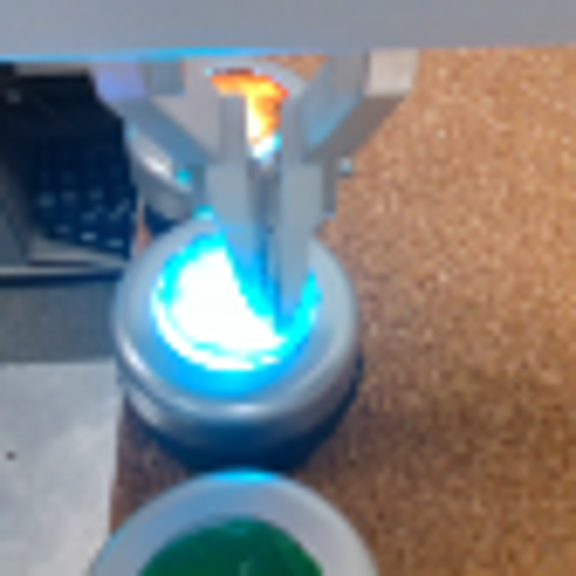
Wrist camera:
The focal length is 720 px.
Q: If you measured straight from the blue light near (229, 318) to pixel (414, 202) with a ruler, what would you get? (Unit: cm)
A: 10.8
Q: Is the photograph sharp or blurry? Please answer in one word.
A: Blurry
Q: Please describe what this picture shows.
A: A grey two-fingered gripper reaches down to a glowing blue round device, which stands in a row between an orange-lit one and a green-topped one on a brown speckled surface, with part of a dark keyboard visible at the left.
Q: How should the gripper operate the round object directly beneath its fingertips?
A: Keep the fingers closed and press gently straight down on the centre of its top.
